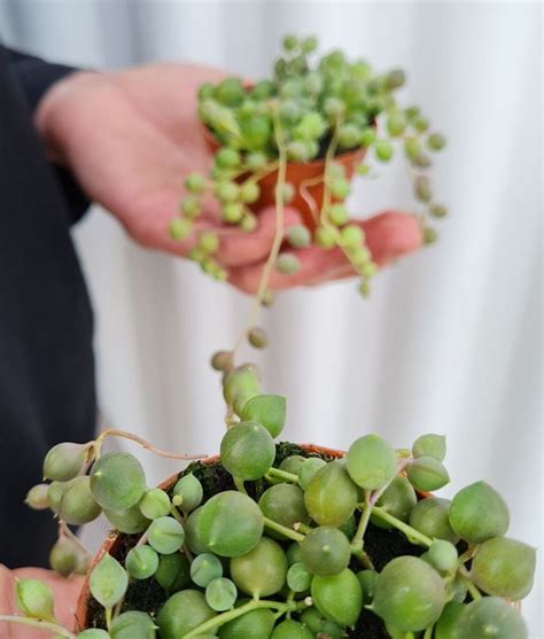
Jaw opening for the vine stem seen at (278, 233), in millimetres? 2 millimetres.
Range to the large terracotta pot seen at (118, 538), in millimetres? 215 millimetres.
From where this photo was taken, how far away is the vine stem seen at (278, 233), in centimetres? 32.0 centimetres.
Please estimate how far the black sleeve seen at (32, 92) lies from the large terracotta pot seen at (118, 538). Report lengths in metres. 0.254 metres.
